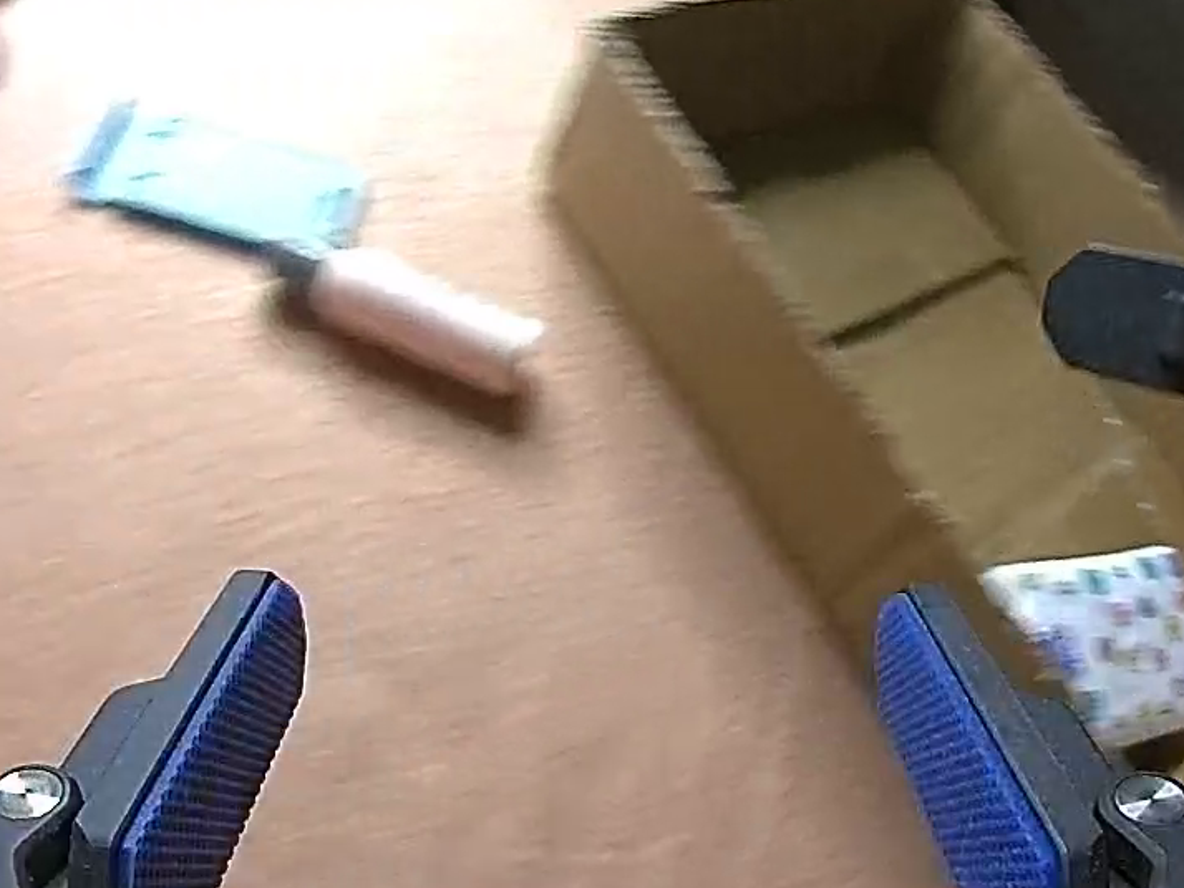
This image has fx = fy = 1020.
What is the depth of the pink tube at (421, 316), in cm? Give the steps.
Actual size ≈ 7.0 cm
Edge pixels: (273, 256), (526, 360)
Size in pixels = √((526 - 273)² + (360 - 256)²) = 274 px
Depth = focal length · actual size / size in pixels = 1020 · 7.0 / 274 = 26.1 cm
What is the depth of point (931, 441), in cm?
29.6
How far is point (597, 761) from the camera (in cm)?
21.6
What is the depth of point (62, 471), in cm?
21.3
